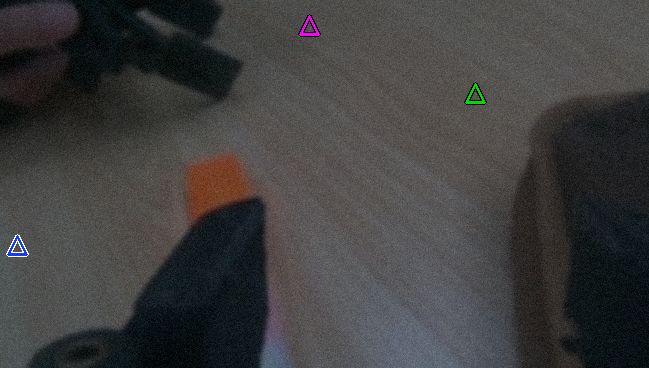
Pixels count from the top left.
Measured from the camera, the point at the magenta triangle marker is 15 inches away.
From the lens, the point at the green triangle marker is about 12 inches away.
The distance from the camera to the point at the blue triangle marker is 11 inches.
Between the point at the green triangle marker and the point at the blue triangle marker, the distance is 9 inches.
